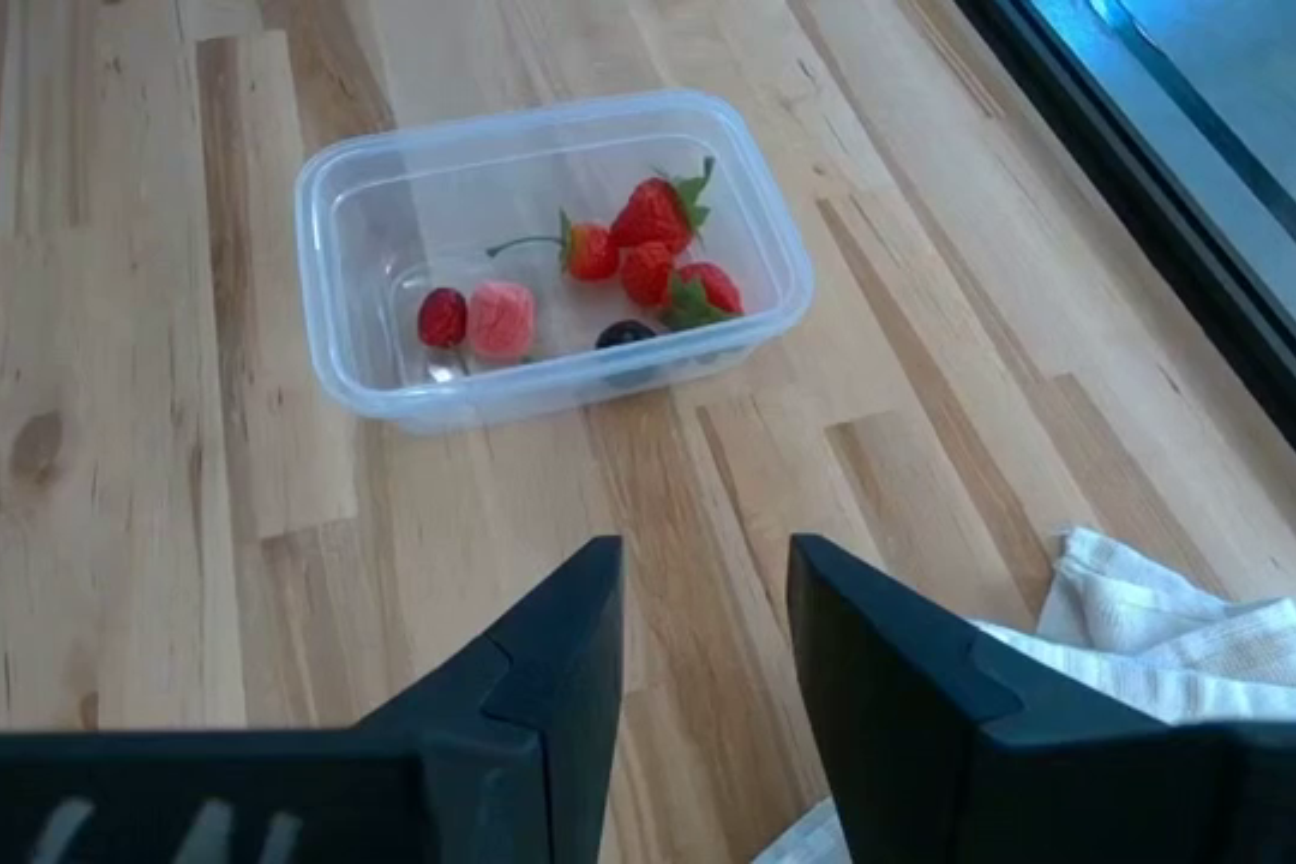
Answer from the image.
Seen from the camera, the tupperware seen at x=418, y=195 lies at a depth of 31.7 centimetres.
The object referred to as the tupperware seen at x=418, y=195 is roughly 18.1 centimetres long.
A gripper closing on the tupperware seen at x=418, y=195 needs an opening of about 11.9 centimetres.
